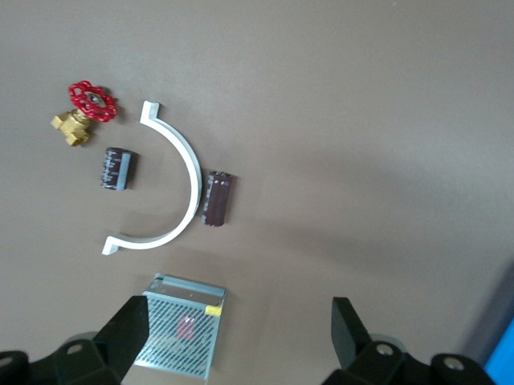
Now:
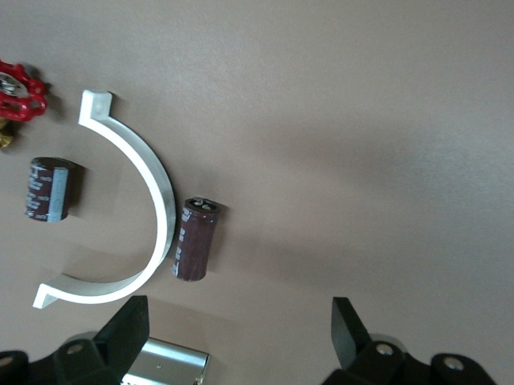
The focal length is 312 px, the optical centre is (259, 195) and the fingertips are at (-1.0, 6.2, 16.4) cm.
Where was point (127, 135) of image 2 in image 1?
[170, 130]
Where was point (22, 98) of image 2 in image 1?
[103, 107]
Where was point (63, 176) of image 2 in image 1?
[127, 158]
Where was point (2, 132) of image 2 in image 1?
[85, 131]
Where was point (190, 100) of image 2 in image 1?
[211, 105]
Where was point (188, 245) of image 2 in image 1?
[212, 200]
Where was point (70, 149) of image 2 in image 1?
[129, 142]
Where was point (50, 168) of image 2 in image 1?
[119, 153]
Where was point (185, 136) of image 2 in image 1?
[208, 130]
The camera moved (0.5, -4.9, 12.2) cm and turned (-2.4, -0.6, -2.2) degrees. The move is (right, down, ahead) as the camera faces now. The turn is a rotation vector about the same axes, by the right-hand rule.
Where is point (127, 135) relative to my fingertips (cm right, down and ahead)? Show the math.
Match in image 1: (170, 130)
Lens distortion: small
Corrected for the turn = (170, 130) rotated by (2.4, 0.6, 2.2) degrees = (175, 113)
Disparity in x = 175 - 127 = 48 px
Pixels from centre = 175 - 259 = -84 px
Depth = (focal length * move right - pixels from centre * move ahead) / disparity = (312 * 0.5 - (-84) * 12.2) / 48 = (156 - (-1024.8)) / 48 = 1180.8 / 48 = 24.6 cm
Right of the camera = (x - centre x) * depth / focal length = (127 - 259) * 24.6 / 312 = -10.4 cm
Down from the camera = (y - centre y) * depth / focal length = (135 - 195) * 24.6 / 312 = -4.7 cm
Offset = (right, down, depth) - fingertips = (-10.4, -4.7, 24.6) - (-1.0, 6.2, 16.4) = (-9.4, -10.9, 8.2) cm
Between the fingers? no
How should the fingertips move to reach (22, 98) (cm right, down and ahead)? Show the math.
Match in image 1: (103, 107)
Lens distortion: small
Corrected for the turn = (103, 107) rotated by (2.4, 0.6, 2.2) degrees = (109, 87)
Disparity in x = 109 - 22 = 87 px
Pixels from centre = 109 - 259 = -150 px
Depth = (focal length * move right - pixels from centre * move ahead) / disparity = (312 * 0.5 - (-150) * 12.2) / 87 = (156 - (-1830)) / 87 = 1986 / 87 = 22.8 cm
Right of the camera ~ -17.5 cm
Down from the camera ~ -7.3 cm
Offset = (right, down, depth) - fingertips = (-17.5, -7.3, 22.8) - (-1.0, 6.2, 16.4) = (-16.5, -13.5, 6.4) cm
Between the fingers? no
